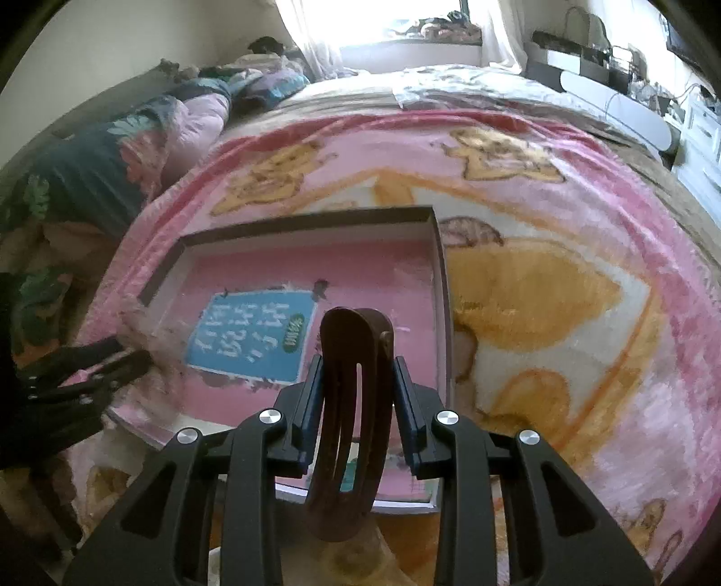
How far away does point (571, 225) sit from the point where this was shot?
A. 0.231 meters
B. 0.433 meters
A.
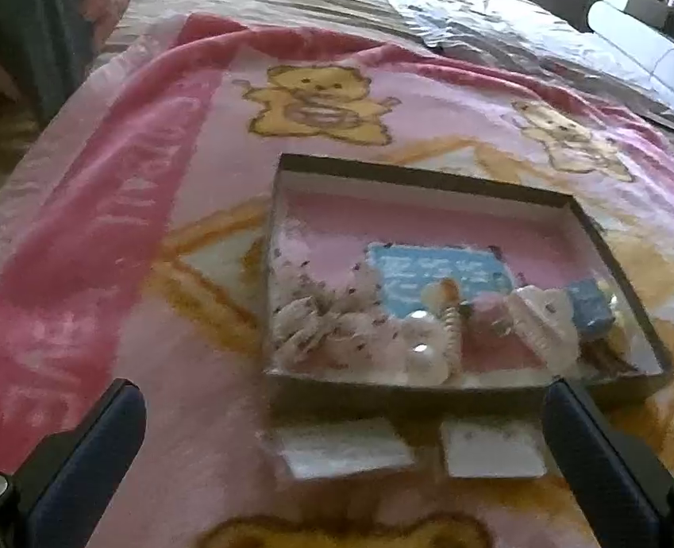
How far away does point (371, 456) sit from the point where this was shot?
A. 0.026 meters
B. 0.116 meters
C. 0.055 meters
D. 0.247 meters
D.
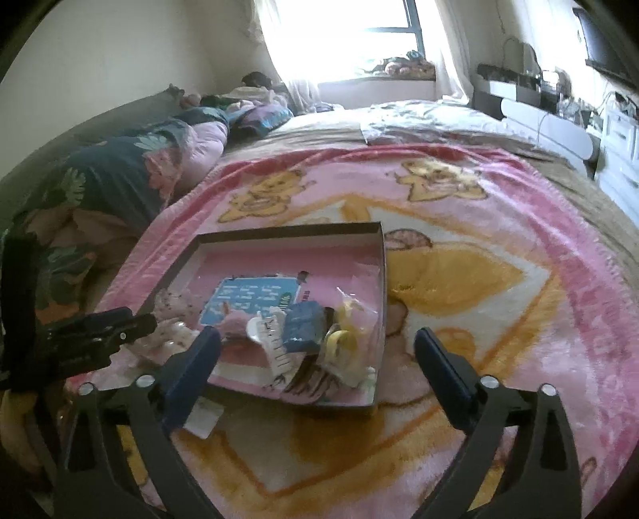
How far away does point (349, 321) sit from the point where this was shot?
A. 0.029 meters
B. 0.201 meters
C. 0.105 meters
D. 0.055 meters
B.
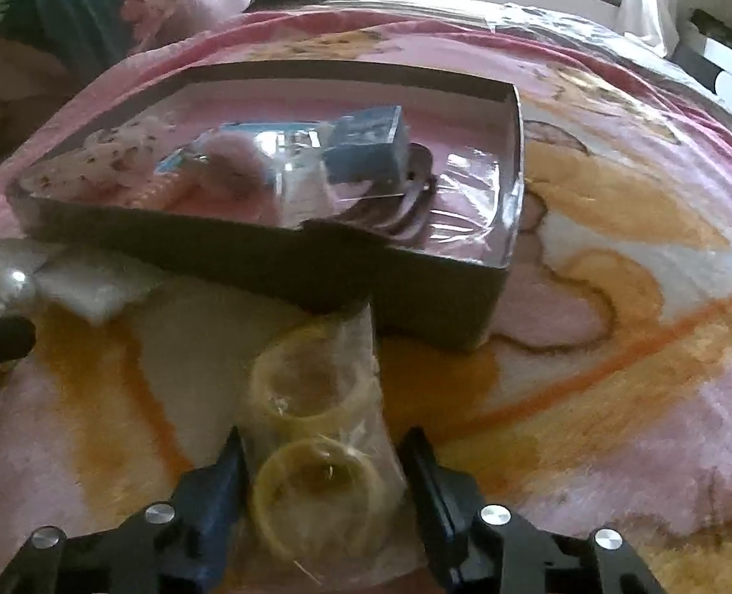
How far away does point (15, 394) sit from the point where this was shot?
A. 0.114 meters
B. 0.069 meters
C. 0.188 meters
A.
